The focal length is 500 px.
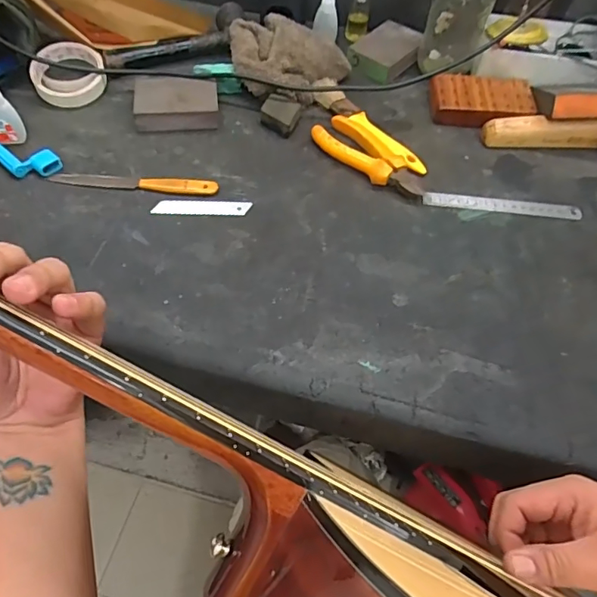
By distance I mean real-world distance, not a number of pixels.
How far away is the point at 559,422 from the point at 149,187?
0.454 metres

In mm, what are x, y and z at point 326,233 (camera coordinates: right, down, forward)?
(28, -67, 519)

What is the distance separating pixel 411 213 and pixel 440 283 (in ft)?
0.295

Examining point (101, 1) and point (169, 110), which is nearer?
point (169, 110)

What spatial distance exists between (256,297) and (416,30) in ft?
1.594

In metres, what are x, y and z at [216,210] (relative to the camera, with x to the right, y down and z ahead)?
(-0.088, -0.094, 0.529)

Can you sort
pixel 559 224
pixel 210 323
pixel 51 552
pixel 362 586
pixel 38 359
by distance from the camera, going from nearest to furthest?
pixel 362 586, pixel 38 359, pixel 51 552, pixel 210 323, pixel 559 224

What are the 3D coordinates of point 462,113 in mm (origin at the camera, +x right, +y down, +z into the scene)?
(200, -227, 626)

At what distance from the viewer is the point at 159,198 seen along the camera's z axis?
0.531m

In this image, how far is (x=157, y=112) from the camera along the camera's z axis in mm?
571

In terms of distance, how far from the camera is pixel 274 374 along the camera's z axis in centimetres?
42.7

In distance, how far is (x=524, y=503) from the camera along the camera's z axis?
0.366 meters

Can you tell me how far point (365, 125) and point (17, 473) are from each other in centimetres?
50.7

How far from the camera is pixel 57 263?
11.44 inches

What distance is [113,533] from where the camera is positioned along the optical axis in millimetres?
1027

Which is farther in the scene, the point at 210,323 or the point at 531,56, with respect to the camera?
the point at 531,56

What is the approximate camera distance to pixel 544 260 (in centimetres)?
51.9

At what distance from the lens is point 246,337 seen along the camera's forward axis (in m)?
0.445

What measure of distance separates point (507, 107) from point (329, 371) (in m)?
0.415

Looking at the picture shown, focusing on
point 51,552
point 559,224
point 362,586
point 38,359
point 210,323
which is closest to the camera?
point 362,586

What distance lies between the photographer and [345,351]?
0.442 m

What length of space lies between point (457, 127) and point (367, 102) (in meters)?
0.118
